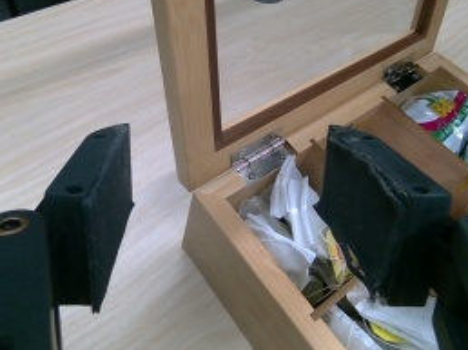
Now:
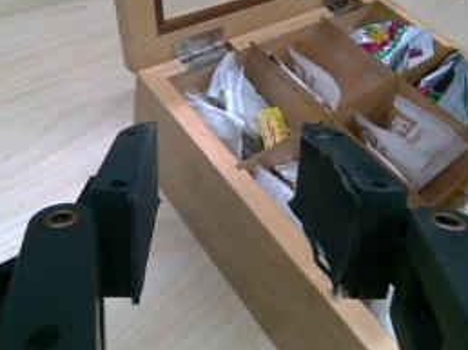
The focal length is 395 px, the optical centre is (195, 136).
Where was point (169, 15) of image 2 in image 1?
[227, 125]
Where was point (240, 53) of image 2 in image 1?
[300, 155]
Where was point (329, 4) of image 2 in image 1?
[389, 78]
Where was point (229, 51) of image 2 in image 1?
[289, 154]
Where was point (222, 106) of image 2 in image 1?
[288, 229]
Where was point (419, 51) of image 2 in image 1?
out of view
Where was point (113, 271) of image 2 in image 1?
on the gripper
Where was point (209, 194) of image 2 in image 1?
[277, 332]
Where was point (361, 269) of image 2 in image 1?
on the gripper
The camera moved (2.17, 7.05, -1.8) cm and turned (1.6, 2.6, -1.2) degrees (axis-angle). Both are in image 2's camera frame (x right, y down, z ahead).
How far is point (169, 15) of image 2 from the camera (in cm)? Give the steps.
Match in image 1: (227, 125)
Lens distortion: small
Corrected for the turn = (227, 125) rotated by (-1.6, -2.6, 1.2) degrees = (209, 137)
Shift in y = 137 - 15 = 122 px
Pixels from centre = 137 - 136 = 1 px
Depth = (focal length * move down - pixels from centre * move ahead) / shift = (395 * 7.05 - 1 * (-1.8)) / 122 = (2784.75 - (-1.8)) / 122 = 2786.55 / 122 = 22.8 cm
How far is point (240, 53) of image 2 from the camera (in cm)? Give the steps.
Match in image 1: (300, 155)
Lens distortion: small
Corrected for the turn = (300, 155) rotated by (-1.6, -2.6, 1.2) degrees = (281, 168)
Shift in y = 168 - 53 = 115 px
Pixels from centre = 168 - 136 = 32 px
Depth = (focal length * move down - pixels from centre * move ahead) / shift = (395 * 7.05 - 32 * (-1.8)) / 115 = (2784.75 - (-57.6)) / 115 = 2842.35 / 115 = 24.7 cm
